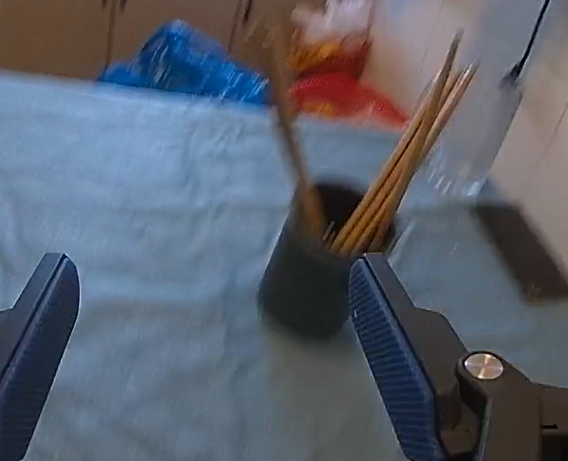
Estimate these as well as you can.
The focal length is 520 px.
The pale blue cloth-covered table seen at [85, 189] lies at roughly 46 centimeters from the camera.
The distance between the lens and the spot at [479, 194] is 65 centimeters.
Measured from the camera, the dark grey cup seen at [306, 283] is 37 centimeters away.
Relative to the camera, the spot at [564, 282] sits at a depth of 53 centimeters.
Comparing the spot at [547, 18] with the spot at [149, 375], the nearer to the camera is the spot at [149, 375].
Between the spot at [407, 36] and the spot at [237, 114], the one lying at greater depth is the spot at [407, 36].
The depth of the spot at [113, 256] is 41 centimeters.
